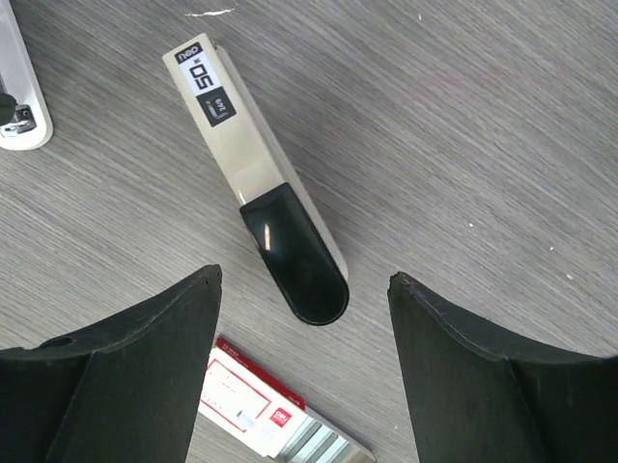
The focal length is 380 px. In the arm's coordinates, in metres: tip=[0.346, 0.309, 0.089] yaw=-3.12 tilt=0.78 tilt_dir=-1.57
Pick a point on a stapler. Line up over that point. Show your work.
Stapler: at (301, 255)
Going straight down, the gripper lands at: (303, 271)
Gap right in the image ≈ -0.001 m
Gap up in the image ≈ 0.006 m
Image right, in the arm's axes = (cos(yaw), sin(yaw)) = (cos(-3.12), sin(-3.12)) = (-1.000, -0.022)
Image up, in the arm's axes = (-sin(yaw), cos(yaw)) = (0.022, -1.000)
Move = gap right × image right + gap up × image up = -0.001 × (-1.000, -0.022) + 0.006 × (0.022, -1.000) = (0.001, -0.006) m
Goal = tip + move = (0.346, 0.309) + (0.001, -0.006) = (0.347, 0.303) m
Distance to move = √(0.001² + (-0.006)²) = 0.006 m
Lined up before the move (within 0.02 m)? 0.006 < 0.02, so yes
